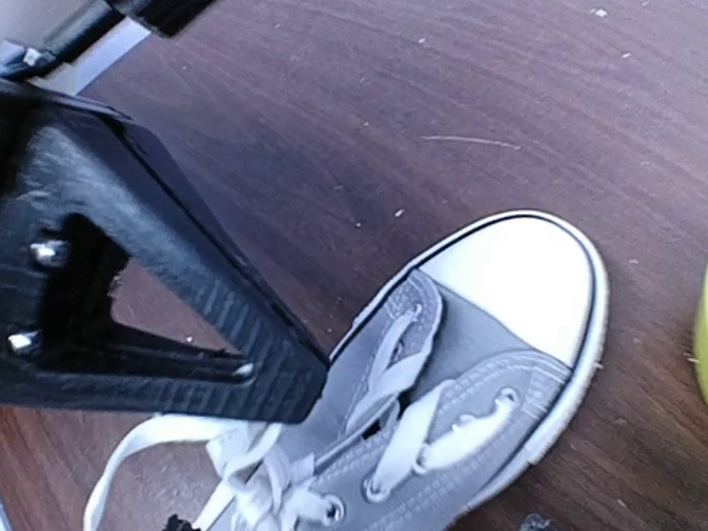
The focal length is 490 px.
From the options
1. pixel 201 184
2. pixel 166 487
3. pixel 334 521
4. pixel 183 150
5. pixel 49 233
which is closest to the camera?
pixel 49 233

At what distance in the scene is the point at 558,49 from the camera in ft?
0.940

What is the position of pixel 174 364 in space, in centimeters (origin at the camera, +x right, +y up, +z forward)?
(-4.0, -2.2, 10.0)

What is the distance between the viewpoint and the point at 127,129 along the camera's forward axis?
4.16 inches

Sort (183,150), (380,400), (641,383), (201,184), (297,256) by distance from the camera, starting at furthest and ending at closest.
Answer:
(183,150) > (201,184) > (297,256) > (641,383) > (380,400)

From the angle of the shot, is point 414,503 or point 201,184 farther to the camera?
point 201,184

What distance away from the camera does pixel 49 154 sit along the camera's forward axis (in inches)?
2.86

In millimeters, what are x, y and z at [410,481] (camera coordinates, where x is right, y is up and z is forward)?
(16, -62, 130)

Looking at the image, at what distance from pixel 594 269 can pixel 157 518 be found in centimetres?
21.9

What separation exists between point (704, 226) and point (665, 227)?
0.024 meters

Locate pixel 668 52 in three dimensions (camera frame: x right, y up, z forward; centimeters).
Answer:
(21.9, 15.1, 26.7)

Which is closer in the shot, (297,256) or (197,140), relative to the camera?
(297,256)

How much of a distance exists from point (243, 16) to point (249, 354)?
0.398m

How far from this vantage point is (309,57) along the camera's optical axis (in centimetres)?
33.5

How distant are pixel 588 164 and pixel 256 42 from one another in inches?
10.81

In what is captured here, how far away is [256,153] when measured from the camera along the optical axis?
29.5 cm

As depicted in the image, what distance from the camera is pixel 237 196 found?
0.280m

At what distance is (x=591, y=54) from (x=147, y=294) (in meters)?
0.319

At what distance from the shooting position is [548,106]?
0.262m

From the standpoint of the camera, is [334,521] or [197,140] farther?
[197,140]

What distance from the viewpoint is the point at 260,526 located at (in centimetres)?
12.3

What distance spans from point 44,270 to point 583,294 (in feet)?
0.536

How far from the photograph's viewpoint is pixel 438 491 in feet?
0.432
